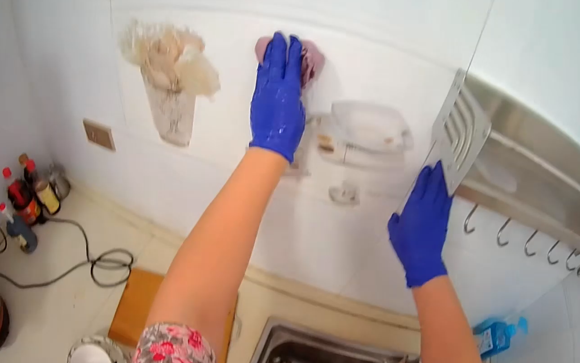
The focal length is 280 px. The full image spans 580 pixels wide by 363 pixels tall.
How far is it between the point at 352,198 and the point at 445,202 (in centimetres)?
16.8

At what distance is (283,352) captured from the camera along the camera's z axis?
0.776 meters

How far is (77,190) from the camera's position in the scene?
2.710ft

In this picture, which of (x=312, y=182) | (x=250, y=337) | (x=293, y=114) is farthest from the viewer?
(x=250, y=337)

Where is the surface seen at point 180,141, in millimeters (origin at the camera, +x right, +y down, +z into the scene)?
(-221, -80, 528)

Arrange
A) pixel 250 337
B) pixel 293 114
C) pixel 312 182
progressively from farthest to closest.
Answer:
1. pixel 250 337
2. pixel 312 182
3. pixel 293 114

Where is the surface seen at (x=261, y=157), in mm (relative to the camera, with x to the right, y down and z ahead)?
(-35, -30, 340)

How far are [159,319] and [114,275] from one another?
599 mm

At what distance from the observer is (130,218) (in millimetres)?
824

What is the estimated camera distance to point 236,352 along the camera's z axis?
60.2 centimetres

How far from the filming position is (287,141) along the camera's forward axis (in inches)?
13.81

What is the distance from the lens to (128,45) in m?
0.409

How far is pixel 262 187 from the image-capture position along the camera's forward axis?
32.2 cm

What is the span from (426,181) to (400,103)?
12.6 cm

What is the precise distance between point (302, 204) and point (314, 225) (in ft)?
0.198

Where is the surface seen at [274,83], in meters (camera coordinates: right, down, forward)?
(-0.019, -0.126, 0.346)

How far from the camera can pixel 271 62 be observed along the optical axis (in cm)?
34.5

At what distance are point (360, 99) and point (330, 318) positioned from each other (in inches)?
23.69

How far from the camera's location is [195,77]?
42.3cm

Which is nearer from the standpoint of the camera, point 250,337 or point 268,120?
point 268,120

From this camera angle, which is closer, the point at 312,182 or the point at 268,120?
the point at 268,120

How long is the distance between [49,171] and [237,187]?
93.6 cm
